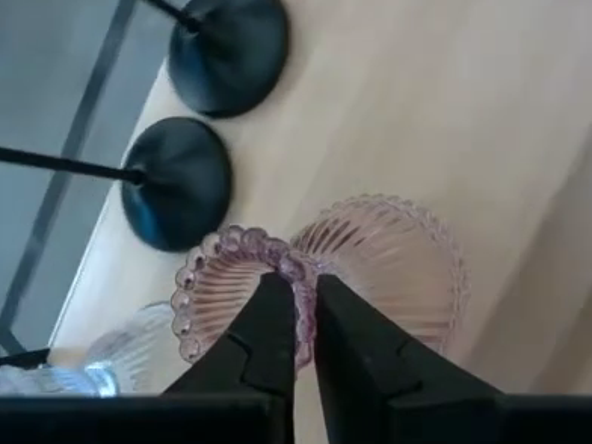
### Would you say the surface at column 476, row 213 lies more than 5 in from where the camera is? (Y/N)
Y

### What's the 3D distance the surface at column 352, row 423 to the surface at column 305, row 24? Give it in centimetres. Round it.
19

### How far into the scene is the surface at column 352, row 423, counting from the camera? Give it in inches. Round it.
3

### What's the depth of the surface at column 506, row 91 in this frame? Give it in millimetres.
186

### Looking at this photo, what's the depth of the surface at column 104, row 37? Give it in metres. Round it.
1.52

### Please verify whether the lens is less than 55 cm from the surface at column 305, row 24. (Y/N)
Y

